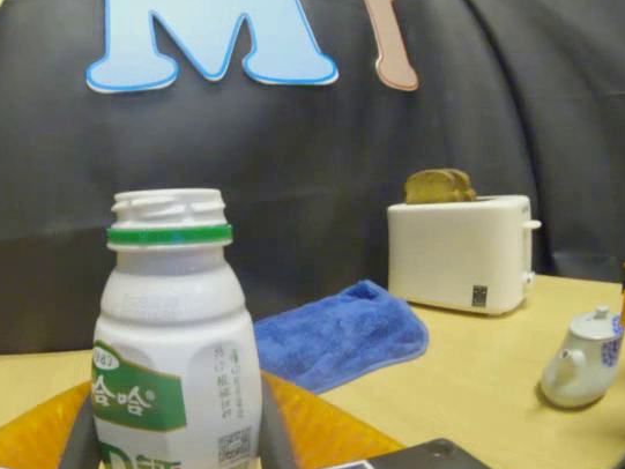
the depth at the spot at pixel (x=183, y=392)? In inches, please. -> 3.6 in
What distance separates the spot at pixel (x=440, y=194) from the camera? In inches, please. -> 22.2 in
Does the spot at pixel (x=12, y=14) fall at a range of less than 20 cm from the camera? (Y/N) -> N
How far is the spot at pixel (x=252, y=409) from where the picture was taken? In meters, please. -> 0.109 m
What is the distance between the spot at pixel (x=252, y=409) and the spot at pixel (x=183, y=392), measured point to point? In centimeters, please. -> 2.9 cm
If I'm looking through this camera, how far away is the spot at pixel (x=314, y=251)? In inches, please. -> 22.6 in
